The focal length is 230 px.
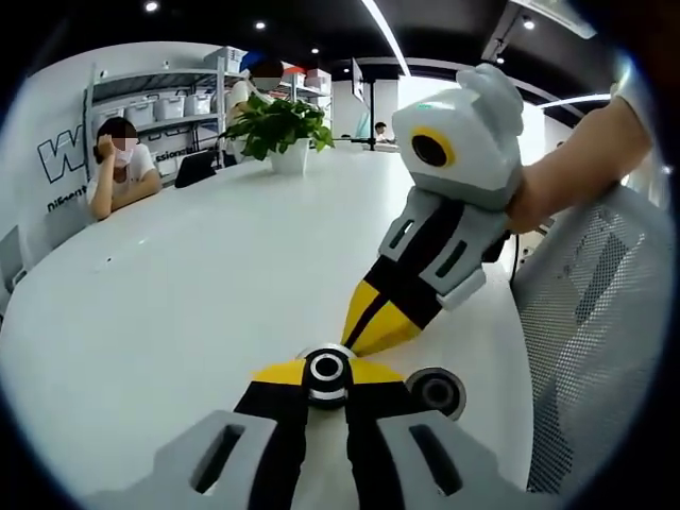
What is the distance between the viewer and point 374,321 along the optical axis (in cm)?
13.9

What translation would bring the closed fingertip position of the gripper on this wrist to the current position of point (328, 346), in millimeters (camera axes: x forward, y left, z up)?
(21, 8, 2)

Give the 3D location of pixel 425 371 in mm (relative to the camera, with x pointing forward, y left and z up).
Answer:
(120, -56, -70)

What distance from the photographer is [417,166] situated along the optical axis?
0.434ft

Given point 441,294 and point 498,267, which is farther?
point 498,267

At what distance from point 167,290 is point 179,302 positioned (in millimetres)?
35

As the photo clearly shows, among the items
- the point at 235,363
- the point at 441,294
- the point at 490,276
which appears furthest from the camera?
the point at 490,276

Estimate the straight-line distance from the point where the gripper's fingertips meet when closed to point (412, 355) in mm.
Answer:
65

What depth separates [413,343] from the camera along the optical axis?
0.16 meters

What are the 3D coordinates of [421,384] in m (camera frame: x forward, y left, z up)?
(0.111, -0.050, -0.073)

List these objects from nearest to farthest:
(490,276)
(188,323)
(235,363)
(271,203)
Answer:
(235,363) < (188,323) < (490,276) < (271,203)

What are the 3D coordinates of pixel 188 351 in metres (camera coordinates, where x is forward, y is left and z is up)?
(0.144, 0.121, -0.075)

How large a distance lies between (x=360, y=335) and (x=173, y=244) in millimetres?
337

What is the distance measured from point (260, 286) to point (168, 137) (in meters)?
2.89

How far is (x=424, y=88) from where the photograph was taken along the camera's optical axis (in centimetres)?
393.1

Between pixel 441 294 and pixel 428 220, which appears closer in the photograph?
pixel 441 294

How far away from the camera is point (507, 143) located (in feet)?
0.28

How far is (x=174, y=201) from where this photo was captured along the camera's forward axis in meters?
0.56

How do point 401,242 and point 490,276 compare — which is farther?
point 490,276

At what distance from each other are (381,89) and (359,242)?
5956mm

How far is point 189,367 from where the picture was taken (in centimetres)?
13.2

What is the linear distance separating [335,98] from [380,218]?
19.304 feet

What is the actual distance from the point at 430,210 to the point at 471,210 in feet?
0.11

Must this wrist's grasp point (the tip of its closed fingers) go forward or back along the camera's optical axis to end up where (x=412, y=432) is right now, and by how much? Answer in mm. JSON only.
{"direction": "back", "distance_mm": 62}

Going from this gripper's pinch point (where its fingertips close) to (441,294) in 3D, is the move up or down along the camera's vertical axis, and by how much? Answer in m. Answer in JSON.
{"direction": "up", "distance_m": 0.038}

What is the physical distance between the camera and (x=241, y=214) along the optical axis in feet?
1.34

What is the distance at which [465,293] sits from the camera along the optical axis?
0.376ft
